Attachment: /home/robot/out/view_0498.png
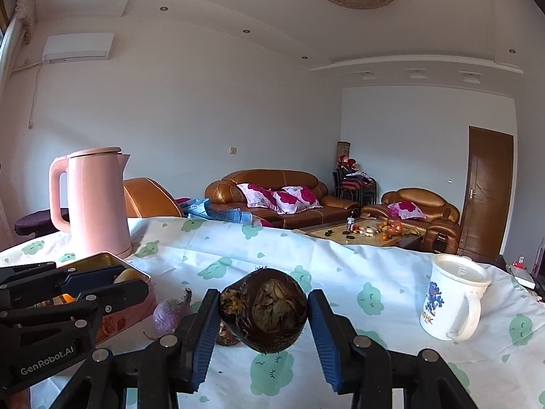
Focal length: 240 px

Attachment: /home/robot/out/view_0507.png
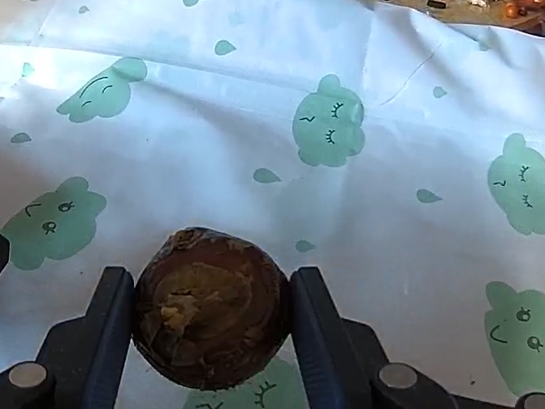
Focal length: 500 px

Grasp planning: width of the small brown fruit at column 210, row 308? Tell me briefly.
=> Somewhere near 3.7 centimeters.
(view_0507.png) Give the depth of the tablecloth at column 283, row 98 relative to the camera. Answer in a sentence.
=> It's about 30.1 centimeters away.
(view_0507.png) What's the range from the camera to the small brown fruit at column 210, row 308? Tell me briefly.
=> Somewhere near 10.4 centimeters.
